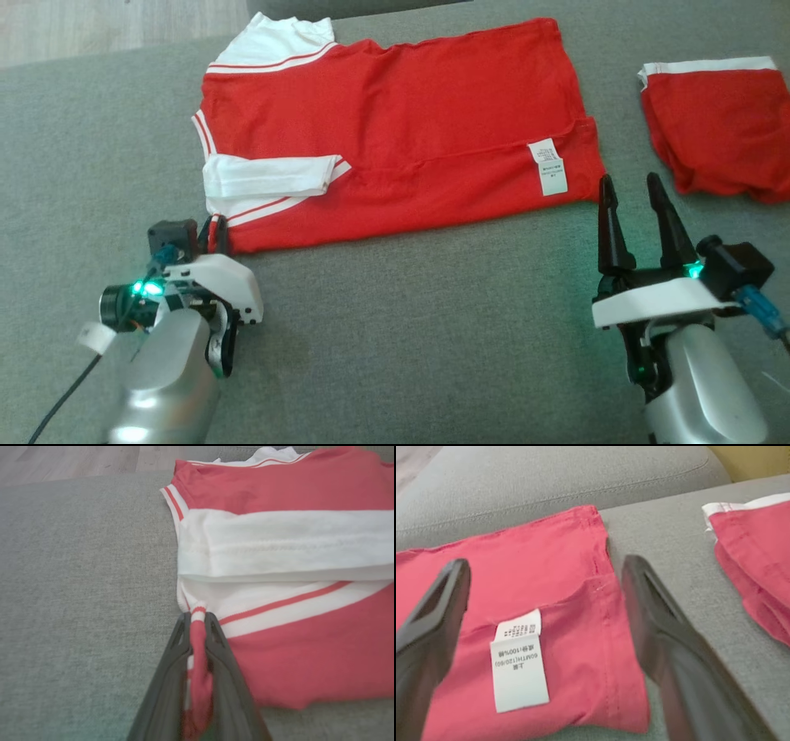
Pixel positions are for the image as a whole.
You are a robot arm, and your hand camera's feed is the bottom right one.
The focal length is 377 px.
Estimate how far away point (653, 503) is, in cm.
38.5
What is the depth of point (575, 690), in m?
0.177
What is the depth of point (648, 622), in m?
0.084
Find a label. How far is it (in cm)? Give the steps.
Pixel: (517, 662)
Edge pixels: (492, 663), (541, 658)
Size in pixels = √((541 - 492)² + (663 - 658)²) = 49 px
Actual size ≈ 2.6 cm
Distance = focal length × actual size / size in pixels = 377 × 2.6 / 49 = 20.0 cm
